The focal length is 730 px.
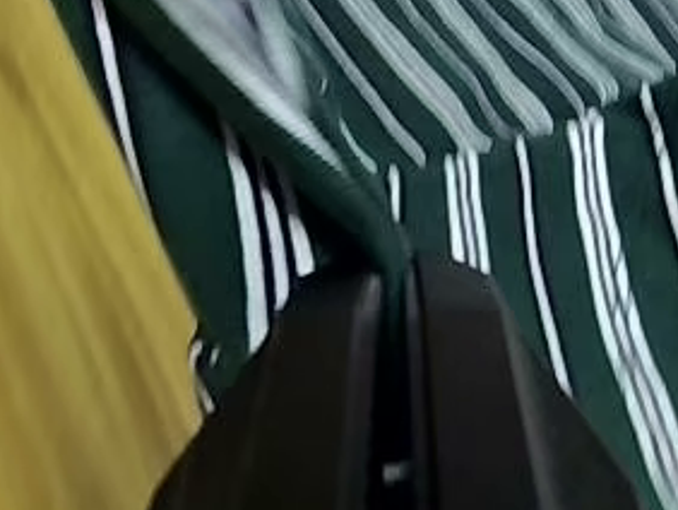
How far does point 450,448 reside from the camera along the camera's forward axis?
63 millimetres

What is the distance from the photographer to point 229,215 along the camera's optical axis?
113mm

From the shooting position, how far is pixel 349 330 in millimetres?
76

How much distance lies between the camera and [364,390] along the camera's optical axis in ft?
0.228

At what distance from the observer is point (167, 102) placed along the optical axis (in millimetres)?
120

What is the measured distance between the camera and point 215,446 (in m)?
0.067

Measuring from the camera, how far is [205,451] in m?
0.067

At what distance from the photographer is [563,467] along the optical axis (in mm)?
63

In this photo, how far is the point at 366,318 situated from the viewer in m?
0.079

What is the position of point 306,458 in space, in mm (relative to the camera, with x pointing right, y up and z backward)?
(-3, -17, -63)
